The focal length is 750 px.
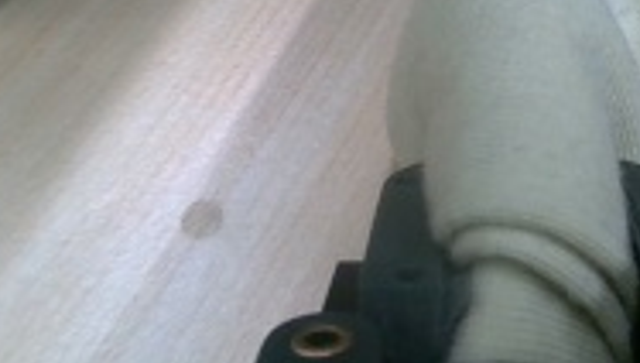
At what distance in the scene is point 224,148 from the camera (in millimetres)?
128

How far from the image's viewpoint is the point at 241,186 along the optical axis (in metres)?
0.12

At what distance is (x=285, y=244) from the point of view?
12.2cm

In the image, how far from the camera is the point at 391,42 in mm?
141

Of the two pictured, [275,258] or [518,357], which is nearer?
[518,357]

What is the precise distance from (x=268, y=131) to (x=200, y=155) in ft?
0.04

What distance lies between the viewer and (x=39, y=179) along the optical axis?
0.12 meters

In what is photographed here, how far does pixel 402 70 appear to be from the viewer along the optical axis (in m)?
0.12

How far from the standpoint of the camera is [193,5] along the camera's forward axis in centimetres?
13.9

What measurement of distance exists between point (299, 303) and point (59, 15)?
0.210 feet

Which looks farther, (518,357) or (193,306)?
(193,306)

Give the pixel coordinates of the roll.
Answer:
[552,73]

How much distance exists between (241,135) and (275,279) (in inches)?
1.01

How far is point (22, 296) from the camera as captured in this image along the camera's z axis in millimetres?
115

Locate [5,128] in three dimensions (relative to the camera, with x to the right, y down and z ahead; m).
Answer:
(-0.048, -0.008, 0.125)

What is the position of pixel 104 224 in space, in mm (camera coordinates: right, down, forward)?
(-32, 6, 121)

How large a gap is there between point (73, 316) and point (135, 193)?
0.067 ft

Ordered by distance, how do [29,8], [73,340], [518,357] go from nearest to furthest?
[518,357] → [73,340] → [29,8]
